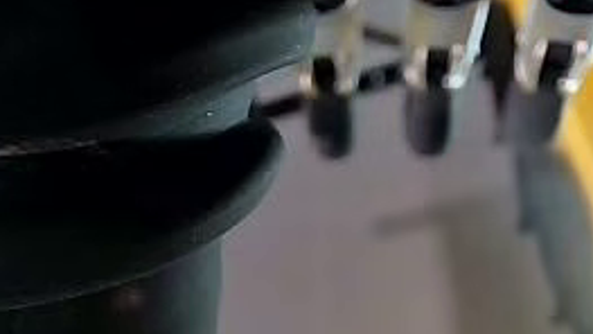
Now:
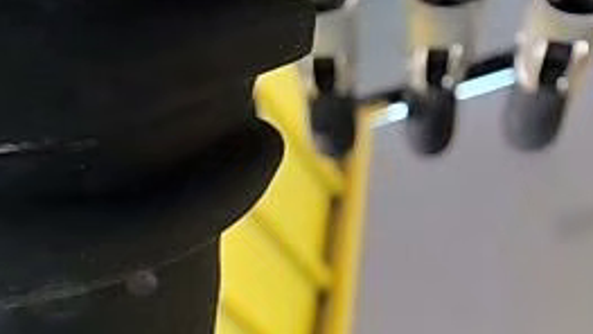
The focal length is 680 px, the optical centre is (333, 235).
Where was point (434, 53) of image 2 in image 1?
on the gripper
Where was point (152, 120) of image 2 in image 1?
on the gripper
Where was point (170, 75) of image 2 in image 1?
on the gripper
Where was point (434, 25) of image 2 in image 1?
on the gripper
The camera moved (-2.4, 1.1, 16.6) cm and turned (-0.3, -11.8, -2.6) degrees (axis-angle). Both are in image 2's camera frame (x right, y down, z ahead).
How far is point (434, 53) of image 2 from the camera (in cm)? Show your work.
Match in image 1: it moves with the camera, so can't triangulate
Estimated depth ≈ 17.8 cm
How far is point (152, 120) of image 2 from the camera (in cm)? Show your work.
Match in image 1: it moves with the camera, so can't triangulate
Estimated depth ≈ 6.6 cm
